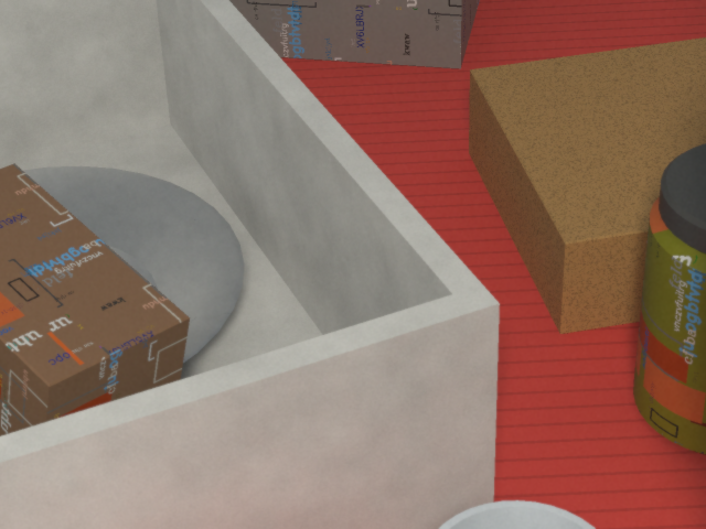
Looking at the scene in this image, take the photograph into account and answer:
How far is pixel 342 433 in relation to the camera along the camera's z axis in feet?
2.013

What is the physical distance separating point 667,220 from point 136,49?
36.6 centimetres

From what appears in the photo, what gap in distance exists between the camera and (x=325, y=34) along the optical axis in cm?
99.6

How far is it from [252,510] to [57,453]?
0.090m

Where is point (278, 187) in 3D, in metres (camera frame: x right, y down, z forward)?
(-0.036, -0.037, 0.785)

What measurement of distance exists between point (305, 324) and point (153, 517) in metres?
0.213

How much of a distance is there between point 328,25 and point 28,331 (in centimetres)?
40.6

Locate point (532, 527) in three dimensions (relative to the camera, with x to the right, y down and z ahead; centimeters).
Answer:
(6.2, 9.1, 56.0)

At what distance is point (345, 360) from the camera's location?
594 mm

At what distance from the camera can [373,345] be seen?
1.953 feet

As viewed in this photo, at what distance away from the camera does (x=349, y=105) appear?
3.162 feet

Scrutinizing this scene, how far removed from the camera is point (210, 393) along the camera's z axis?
0.575 metres

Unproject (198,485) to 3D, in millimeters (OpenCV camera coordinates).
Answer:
(-57, 82, 596)

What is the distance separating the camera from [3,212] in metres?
0.697

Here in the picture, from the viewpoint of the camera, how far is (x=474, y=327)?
613 mm

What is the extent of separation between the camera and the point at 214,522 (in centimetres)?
61.0

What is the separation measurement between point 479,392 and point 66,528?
0.551ft
